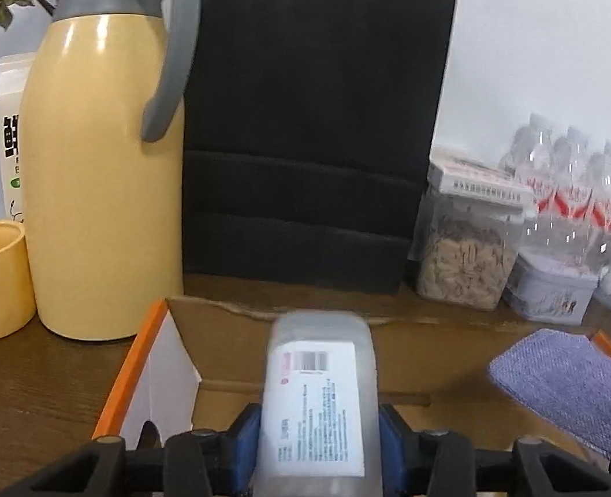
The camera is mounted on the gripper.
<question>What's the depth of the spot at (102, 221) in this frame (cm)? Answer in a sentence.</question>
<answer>From the lens, the spot at (102, 221) is about 28.7 cm away.</answer>
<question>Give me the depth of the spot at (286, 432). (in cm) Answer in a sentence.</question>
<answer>The z-distance from the camera to the spot at (286, 432) is 11.9 cm.</answer>
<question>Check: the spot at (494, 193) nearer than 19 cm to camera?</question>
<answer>No</answer>
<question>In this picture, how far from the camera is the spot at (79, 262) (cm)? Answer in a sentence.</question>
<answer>In this image, the depth of the spot at (79, 262) is roughly 29.2 cm.</answer>
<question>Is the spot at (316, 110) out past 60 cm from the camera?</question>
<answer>No</answer>
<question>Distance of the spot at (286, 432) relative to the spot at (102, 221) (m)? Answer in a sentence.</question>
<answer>The distance separating the spot at (102, 221) and the spot at (286, 432) is roughly 0.231 m.</answer>
